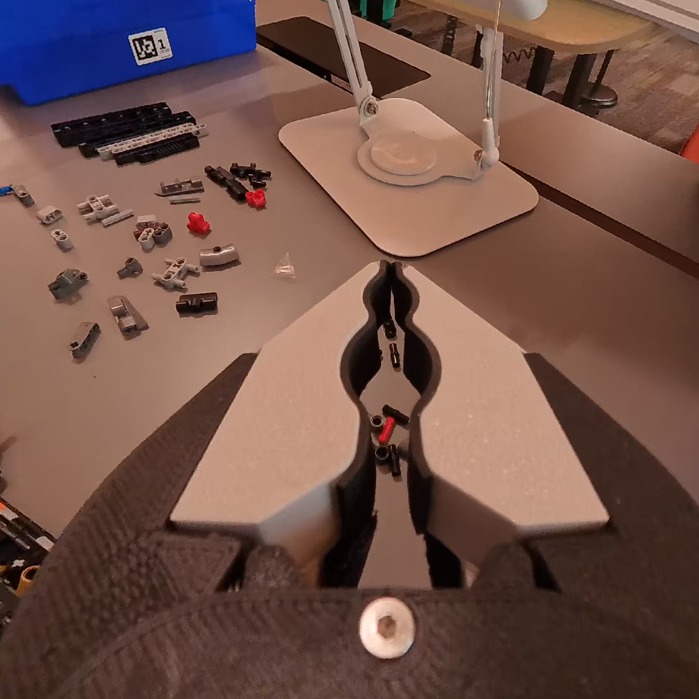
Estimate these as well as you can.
Can you see whether the stand at x=414, y=190 or the spot at x=674, y=442 is farther from the camera?
the stand at x=414, y=190
I need to know: is the spot at x=142, y=532 over 100 mm from the camera? Write 1 for yes and 0 for no.
0
how far away is the spot at x=237, y=686 from the camera in this shot
49 mm
Is the spot at x=694, y=683 or is the spot at x=531, y=359 the farther one from the camera?
the spot at x=531, y=359
What's the z-distance of the spot at x=158, y=507 from the camera?
71 mm
